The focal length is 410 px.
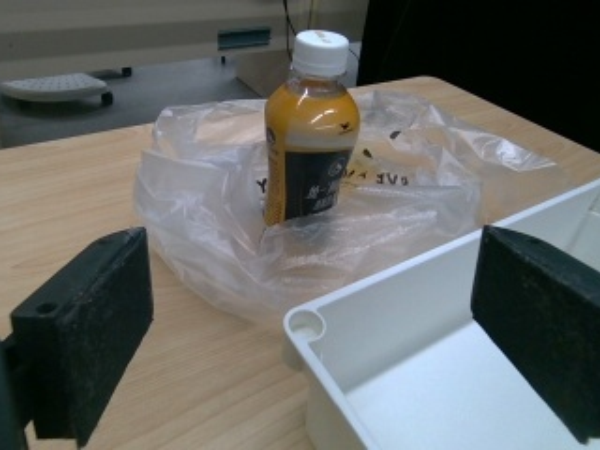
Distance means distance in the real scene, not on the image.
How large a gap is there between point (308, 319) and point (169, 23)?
1.393m

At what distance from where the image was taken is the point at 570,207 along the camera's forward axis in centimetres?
30.0

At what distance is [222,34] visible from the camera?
1425 mm

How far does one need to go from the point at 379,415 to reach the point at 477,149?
236 millimetres

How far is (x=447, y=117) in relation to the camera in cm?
37.3

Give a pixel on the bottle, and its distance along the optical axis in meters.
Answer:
(310,132), 0.228 meters

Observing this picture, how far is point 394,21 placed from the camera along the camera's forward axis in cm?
141.7

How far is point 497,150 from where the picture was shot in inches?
13.73

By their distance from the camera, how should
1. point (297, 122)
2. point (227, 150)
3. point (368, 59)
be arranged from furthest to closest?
point (368, 59) → point (227, 150) → point (297, 122)

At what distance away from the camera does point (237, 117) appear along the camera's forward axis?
345mm

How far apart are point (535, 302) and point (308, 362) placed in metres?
0.104

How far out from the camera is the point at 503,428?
0.240 metres

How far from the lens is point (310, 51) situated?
215 millimetres

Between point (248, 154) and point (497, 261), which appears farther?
point (248, 154)

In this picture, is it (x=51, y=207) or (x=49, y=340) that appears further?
(x=51, y=207)

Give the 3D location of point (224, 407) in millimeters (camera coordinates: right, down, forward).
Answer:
(-44, 104, 228)

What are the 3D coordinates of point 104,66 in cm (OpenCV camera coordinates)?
(-64.2, -51.9, 128.1)

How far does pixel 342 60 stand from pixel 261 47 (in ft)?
4.782
